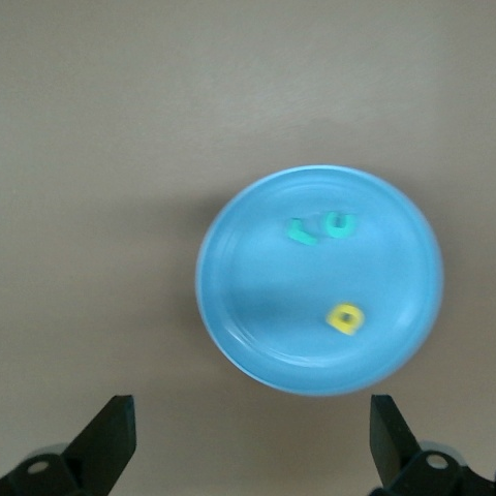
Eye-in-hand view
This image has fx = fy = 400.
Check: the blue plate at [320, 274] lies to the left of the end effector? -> No
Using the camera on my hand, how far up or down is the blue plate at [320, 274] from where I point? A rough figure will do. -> Up by 27 mm
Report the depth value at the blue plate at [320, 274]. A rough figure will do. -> ~347 mm
